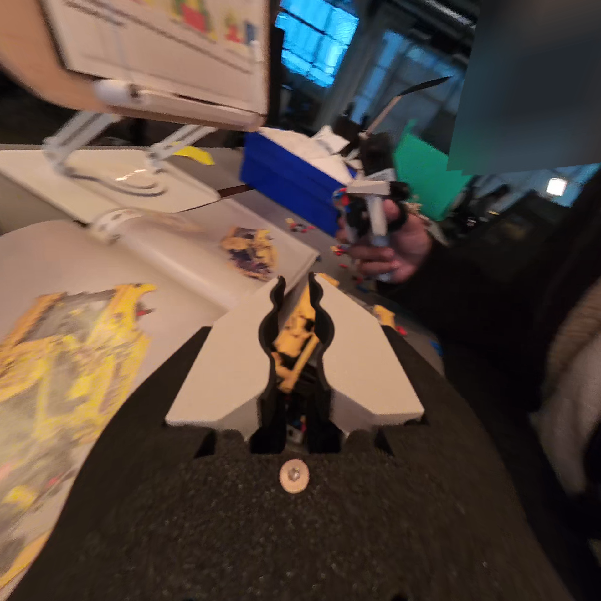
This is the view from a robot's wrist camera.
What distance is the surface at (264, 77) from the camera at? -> Close to 376 millimetres.
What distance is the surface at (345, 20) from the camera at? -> Close to 4764 millimetres.
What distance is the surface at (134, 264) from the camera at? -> Close to 219 millimetres.
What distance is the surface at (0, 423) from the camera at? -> Close to 133 millimetres.
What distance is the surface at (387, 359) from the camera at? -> Close to 81 millimetres.
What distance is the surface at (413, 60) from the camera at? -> Close to 4990 millimetres.
